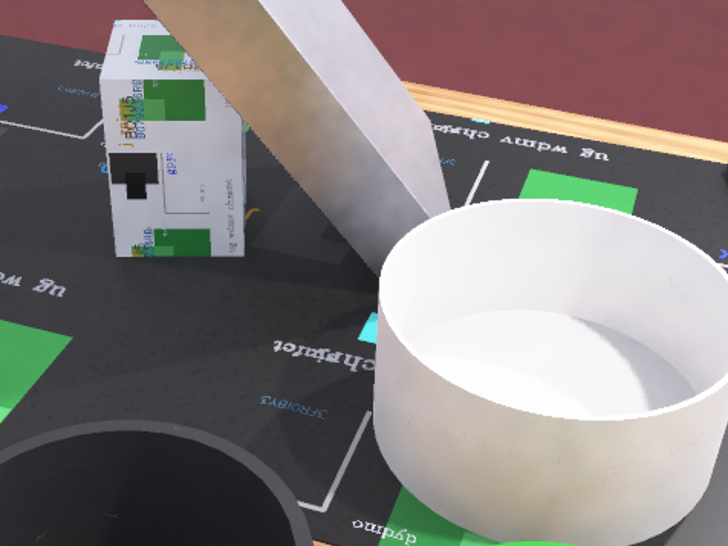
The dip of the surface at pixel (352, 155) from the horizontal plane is 90 degrees.
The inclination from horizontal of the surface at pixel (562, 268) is 89 degrees.
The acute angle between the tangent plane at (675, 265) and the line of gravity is 0 degrees.
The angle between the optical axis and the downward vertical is 55 degrees.
